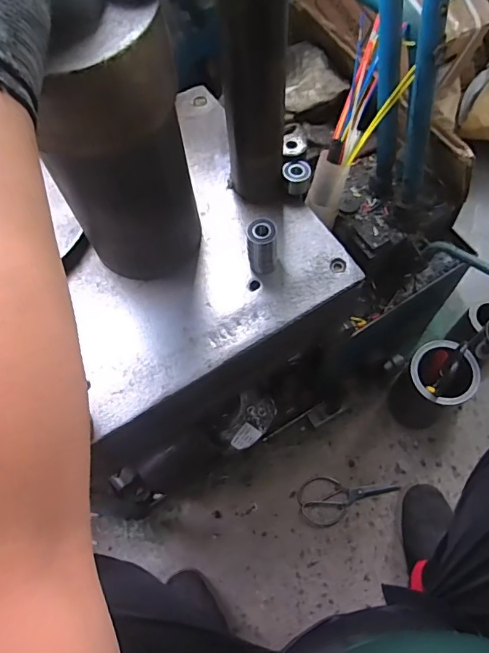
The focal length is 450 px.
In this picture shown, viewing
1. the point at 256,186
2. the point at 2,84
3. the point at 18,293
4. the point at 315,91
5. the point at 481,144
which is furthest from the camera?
the point at 481,144

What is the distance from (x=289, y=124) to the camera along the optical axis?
0.752 m

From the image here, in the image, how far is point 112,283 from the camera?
1.850 feet

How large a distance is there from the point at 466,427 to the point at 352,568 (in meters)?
0.383

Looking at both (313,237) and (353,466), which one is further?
(353,466)

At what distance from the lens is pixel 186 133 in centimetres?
67.0

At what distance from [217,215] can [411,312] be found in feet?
1.537

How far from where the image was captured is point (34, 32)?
0.294 metres

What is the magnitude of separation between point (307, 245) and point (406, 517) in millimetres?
556

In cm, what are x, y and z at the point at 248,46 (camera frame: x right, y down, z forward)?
(0.6, -24.6, 45.2)

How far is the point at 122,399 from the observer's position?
0.496m

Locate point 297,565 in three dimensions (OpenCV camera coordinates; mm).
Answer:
(101, 455, 800)

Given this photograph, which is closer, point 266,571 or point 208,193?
point 208,193

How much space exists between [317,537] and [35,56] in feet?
2.661

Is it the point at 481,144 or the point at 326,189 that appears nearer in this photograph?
the point at 326,189

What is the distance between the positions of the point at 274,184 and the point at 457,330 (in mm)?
547

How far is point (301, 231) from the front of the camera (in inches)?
23.07

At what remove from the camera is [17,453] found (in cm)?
19.3

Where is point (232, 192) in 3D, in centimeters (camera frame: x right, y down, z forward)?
(-1.3, -16.8, 62.2)

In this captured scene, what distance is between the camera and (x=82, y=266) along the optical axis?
582mm

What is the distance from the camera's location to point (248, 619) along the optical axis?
763 millimetres

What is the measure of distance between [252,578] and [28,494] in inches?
28.83

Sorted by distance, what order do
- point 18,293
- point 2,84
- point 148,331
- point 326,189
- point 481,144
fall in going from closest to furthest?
point 18,293, point 2,84, point 148,331, point 326,189, point 481,144
